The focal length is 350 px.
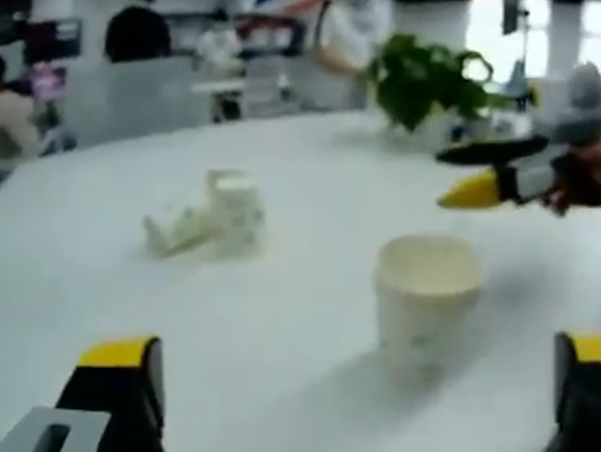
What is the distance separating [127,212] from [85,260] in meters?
0.147

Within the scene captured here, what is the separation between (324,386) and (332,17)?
1673mm

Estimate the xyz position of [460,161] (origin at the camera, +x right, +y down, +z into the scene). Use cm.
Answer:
(18.2, -7.2, 35.9)

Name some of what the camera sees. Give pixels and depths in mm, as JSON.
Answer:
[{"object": "white tabletop", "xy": [281, 330], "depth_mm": 296}, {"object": "potted plant", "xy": [429, 88], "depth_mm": 735}, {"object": "upright paper cup", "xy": [429, 301], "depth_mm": 185}]

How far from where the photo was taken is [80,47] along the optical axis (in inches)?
90.07

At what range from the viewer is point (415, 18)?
5.509m

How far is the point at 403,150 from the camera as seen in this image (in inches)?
33.22

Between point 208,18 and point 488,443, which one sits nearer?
point 488,443

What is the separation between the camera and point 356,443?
0.636 feet

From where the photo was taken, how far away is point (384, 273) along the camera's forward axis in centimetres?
21.0

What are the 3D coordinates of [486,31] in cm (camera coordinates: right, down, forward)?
(293.2, -311.1, 433.4)

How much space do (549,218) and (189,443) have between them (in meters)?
0.581

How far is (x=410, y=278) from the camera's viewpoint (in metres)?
0.204

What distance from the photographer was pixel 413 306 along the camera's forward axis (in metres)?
0.191

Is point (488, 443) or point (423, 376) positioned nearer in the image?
point (488, 443)

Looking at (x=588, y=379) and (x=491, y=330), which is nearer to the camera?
(x=588, y=379)

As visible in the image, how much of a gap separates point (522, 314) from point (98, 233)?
1.813ft

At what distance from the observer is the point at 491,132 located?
2.448 ft
